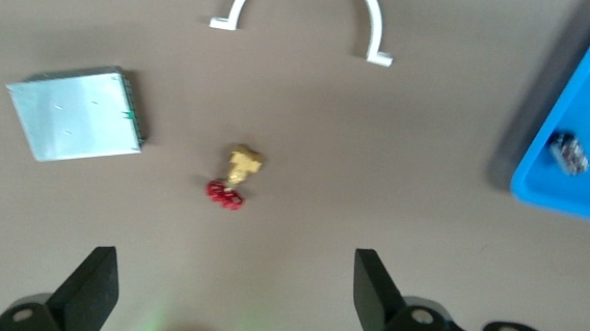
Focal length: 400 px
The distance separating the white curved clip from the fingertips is 12.8 in.
